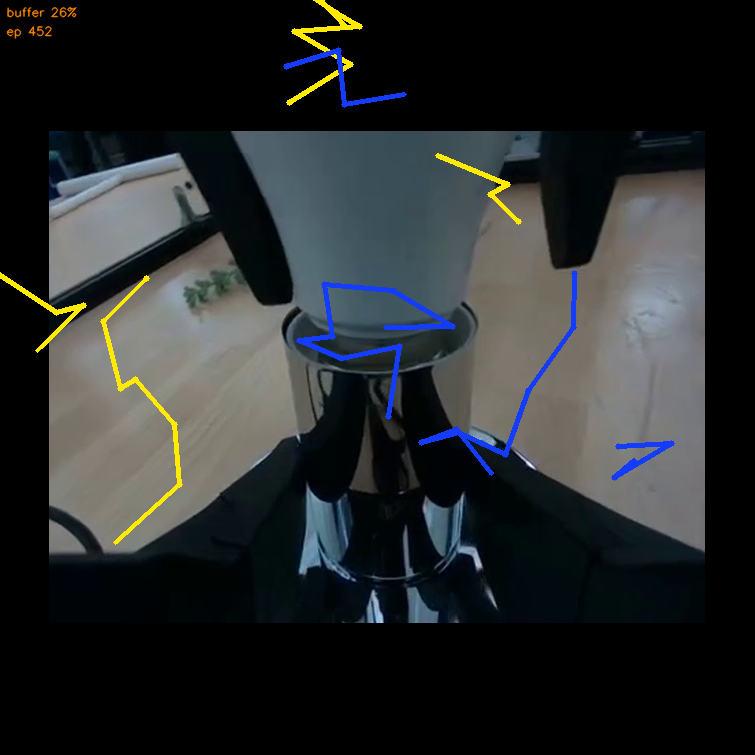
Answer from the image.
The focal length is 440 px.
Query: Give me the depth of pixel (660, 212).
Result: 0.315 meters.
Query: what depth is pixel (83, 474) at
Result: 0.195 meters.
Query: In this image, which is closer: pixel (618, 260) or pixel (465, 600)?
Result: Pixel (465, 600).
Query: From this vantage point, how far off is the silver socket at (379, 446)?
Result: 0.081 meters.
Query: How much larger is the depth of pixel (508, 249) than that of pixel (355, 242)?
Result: 0.249 meters.
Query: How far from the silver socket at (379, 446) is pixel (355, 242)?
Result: 0.037 meters.
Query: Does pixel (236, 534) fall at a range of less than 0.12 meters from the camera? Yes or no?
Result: Yes.
